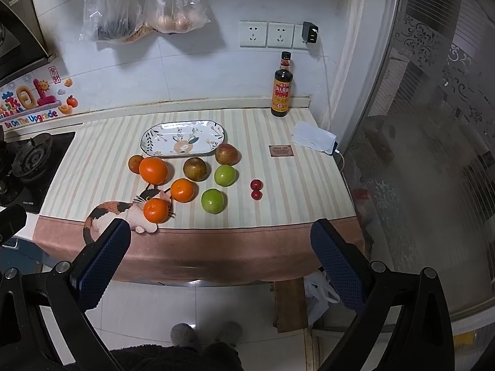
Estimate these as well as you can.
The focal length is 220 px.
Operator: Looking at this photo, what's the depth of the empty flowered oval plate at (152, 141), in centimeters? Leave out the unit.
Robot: 69.7
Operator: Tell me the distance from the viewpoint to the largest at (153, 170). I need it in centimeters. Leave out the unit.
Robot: 55.7
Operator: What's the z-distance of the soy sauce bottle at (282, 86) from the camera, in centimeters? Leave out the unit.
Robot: 67.2
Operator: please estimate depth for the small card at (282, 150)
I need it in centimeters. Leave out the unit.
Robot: 66.1
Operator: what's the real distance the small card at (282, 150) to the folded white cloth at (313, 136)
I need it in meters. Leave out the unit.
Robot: 0.127
